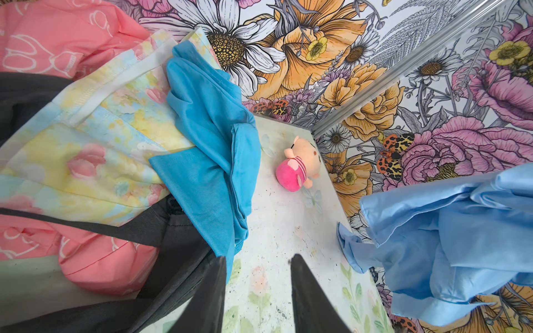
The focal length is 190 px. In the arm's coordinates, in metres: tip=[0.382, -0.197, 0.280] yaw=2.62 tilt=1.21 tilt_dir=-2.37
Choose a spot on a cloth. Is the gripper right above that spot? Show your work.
Cloth: at (430, 278)
Going straight down, the gripper lands at: (165, 294)
Error right in the image ≈ 0.424 m
Error up in the image ≈ 0.030 m
Image right, in the arm's axes = (cos(yaw), sin(yaw)) = (cos(2.62), sin(2.62)) = (-0.867, 0.498)
Image up, in the arm's axes = (-sin(yaw), cos(yaw)) = (-0.498, -0.867)
Move = error right · image right + error up · image up = 0.424 · (-0.867, 0.498) + 0.030 · (-0.498, -0.867) = (-0.383, 0.185) m
New position = tip + move = (0.382, -0.197) + (-0.383, 0.185) = (-0.001, -0.012) m
Distance to move = √((-0.383)² + 0.185²) = 0.425 m
Lined up (within 0.02 m)? 0.425 ≥ 0.02, so no
